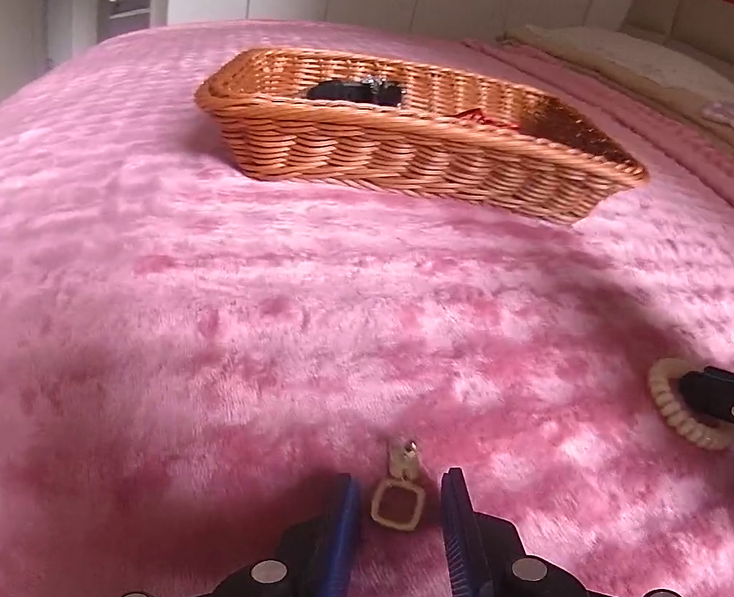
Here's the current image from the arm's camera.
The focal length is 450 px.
* **depth to the small square pendant at 396,511:** 11.5 centimeters
* **nearer the camera, the point at 711,175 or the point at 269,195:** the point at 269,195
* **measured depth of the point at 624,103:** 88.0 centimeters
* **distance the wicker basket at 403,148 to the point at 539,443:** 17.7 centimeters
